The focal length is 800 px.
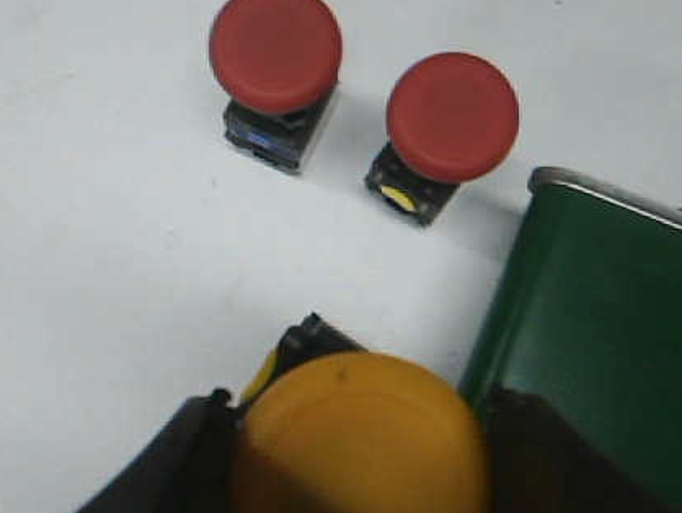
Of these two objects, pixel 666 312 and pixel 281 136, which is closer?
pixel 666 312

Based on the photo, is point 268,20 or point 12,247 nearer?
point 268,20

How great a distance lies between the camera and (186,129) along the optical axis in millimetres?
303

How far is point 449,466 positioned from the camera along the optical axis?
0.12m

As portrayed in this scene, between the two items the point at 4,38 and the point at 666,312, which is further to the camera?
the point at 4,38

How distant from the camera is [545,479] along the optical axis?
0.10m

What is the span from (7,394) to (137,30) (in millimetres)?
142

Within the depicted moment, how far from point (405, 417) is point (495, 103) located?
13.6cm

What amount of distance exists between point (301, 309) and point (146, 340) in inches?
2.24

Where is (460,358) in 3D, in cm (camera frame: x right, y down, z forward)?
(4.4, 3.8, 29.4)

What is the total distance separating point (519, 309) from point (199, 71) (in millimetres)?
156

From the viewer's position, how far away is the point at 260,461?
0.12 m

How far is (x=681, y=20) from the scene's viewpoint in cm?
31.4

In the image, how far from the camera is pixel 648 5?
314mm

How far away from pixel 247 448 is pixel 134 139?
0.21 meters

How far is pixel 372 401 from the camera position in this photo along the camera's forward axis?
0.12m

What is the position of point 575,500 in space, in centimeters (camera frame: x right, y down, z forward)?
(2.6, 2.7, 8.8)

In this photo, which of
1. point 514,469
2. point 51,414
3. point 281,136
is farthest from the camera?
point 51,414

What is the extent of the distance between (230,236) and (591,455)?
213 millimetres

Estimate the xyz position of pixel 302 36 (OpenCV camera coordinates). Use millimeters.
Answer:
(-11, -63, 231)

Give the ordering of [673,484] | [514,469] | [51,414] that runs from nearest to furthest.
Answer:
[514,469] < [673,484] < [51,414]

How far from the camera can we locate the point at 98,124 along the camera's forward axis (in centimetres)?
30.2

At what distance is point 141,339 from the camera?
29.1 centimetres
